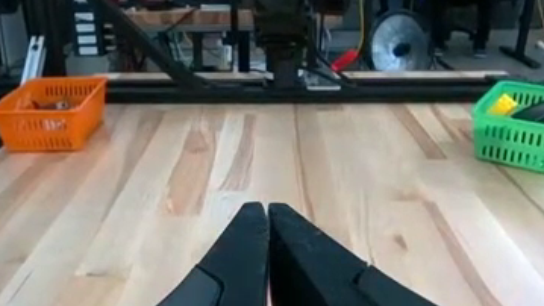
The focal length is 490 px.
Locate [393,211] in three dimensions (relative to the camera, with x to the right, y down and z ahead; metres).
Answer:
(0.109, 0.053, 0.461)

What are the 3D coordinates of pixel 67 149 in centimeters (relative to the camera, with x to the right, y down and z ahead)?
(-24.7, -0.5, 57.6)

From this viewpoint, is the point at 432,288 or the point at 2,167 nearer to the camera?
the point at 432,288

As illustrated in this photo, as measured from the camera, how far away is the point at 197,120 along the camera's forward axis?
2.227 ft

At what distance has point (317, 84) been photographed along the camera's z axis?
76.1 cm

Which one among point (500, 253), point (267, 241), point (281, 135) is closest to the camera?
point (267, 241)

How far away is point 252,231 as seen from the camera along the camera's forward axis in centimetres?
8.9

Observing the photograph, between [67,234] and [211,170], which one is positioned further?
[211,170]

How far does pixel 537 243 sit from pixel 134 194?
0.36 metres

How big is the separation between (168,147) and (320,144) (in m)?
0.18

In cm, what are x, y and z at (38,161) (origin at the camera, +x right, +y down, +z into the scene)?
(-27.2, 1.0, 55.3)

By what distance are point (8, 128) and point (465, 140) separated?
1.794 feet

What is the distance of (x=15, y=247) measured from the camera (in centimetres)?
39.6

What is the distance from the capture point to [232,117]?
69.1 centimetres

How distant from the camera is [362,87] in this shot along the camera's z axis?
76.5 cm

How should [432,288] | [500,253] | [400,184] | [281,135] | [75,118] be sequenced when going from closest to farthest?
[432,288] → [500,253] → [400,184] → [75,118] → [281,135]

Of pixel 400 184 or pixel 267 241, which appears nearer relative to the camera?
pixel 267 241

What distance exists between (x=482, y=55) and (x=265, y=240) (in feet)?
14.79

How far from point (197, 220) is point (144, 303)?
112 mm

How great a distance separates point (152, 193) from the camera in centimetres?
48.8

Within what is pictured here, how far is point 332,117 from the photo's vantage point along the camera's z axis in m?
0.69

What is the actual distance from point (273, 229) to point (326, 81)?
0.69 m

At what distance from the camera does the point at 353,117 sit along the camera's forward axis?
69.0cm
